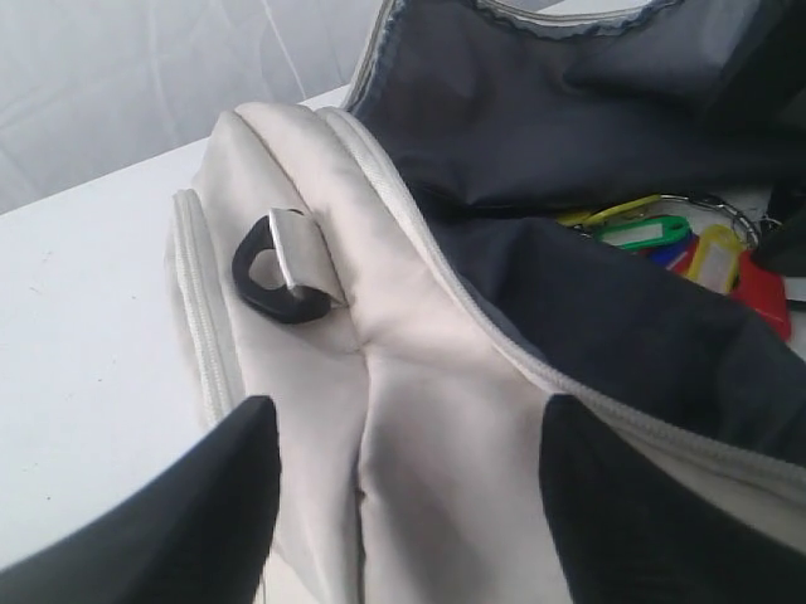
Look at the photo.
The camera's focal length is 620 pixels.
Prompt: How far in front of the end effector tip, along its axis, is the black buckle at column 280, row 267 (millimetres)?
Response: 89

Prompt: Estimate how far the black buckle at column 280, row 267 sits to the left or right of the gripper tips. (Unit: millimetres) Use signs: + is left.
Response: 41

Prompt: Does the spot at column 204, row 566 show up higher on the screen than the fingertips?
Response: no

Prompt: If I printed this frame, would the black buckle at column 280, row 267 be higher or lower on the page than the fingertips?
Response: higher

